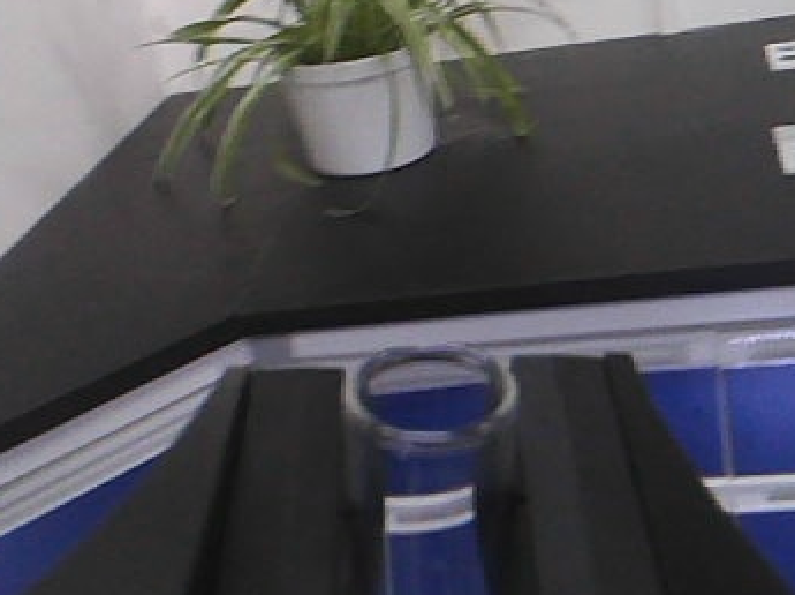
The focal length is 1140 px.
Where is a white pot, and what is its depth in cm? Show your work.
Position in the image: (362, 111)
Endpoints: (298, 124), (430, 106)
Size in pixels = sqrt((430 - 298)**2 + (124 - 106)**2) = 133 px
Physical size ~ 14.0 cm
Distance from the camera = focal length * physical size / size in pixels = 1140 * 14.0 / 133 = 120.0 cm
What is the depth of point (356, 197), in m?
1.132
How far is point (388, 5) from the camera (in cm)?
106.6
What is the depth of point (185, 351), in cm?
90.3
